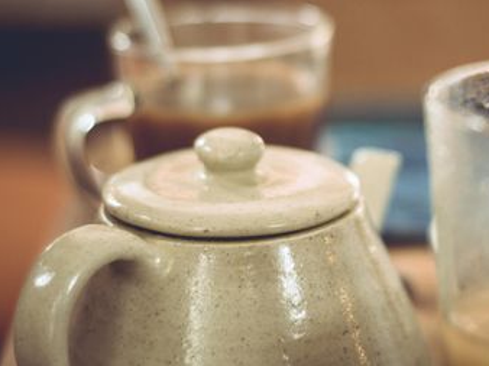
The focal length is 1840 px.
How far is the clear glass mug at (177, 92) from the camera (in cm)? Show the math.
Edge pixels: (56, 126), (332, 55)
Real span ≈ 11.1 cm
Apparent span = sqrt((332 - 56)^2 + (126 - 55)^2) = 285 px
Depth = focal length * real span / apparent span = 1840 * 11.1 / 285 = 71.7 cm
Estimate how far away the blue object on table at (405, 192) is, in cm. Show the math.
Edge pixels: (389, 117), (389, 245)
Real span ≈ 5.7 cm
Apparent span = 245 - 117 = 128 px
Depth = focal length * real span / apparent span = 1840 * 5.7 / 128 = 81.9 cm
